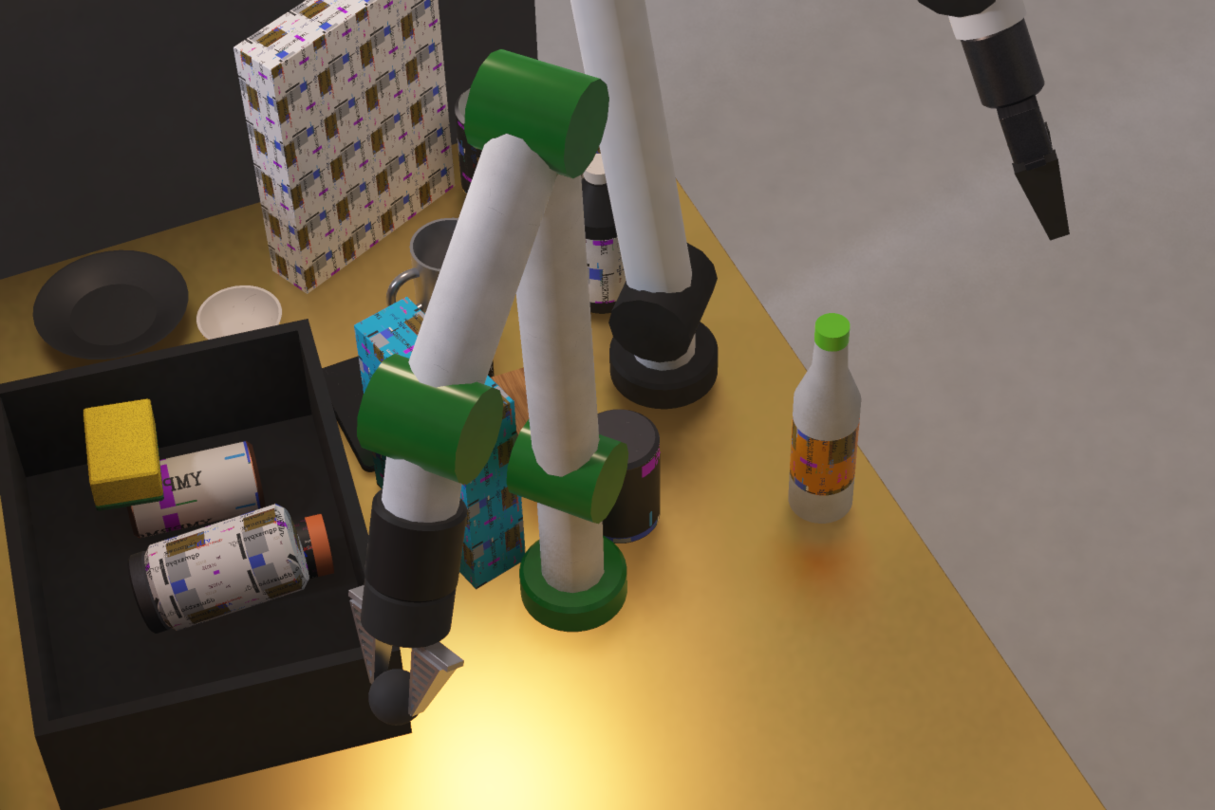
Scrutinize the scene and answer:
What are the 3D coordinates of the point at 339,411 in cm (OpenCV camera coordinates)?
(-25.8, 0.6, 227.4)

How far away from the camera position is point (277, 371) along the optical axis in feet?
7.297

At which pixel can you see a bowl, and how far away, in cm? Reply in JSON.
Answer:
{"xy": [237, 311], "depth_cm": 236.9}

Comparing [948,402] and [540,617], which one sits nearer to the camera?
[540,617]

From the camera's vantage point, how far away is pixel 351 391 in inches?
90.23

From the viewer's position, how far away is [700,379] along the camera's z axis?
226.2cm

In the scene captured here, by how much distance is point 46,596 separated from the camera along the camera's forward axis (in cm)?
213.6

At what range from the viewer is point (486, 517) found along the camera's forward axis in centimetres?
207.5

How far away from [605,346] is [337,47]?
39.1 centimetres

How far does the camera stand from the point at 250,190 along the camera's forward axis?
112.15 inches

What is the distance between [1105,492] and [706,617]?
131.4cm

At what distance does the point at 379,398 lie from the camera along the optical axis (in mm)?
1667

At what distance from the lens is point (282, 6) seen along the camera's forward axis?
8.793ft

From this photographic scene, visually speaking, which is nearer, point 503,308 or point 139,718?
point 503,308

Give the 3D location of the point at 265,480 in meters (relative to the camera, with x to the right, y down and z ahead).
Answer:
(-0.322, 0.071, 2.224)

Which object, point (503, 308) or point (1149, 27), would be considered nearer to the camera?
point (503, 308)

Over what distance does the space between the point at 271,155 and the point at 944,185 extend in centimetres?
166.8

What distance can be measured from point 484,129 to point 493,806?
2.013 ft

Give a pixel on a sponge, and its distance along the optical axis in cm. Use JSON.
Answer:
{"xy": [122, 454], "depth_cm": 210.8}
